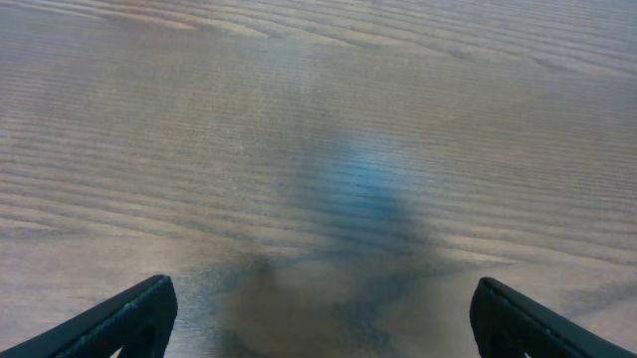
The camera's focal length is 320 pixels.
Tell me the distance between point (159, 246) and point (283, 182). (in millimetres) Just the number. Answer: 80
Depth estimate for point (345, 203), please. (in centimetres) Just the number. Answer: 20
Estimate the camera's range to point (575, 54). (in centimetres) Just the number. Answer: 30
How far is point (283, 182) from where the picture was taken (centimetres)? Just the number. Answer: 21
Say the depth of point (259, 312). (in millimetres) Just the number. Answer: 169
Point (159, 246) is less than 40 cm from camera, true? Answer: yep
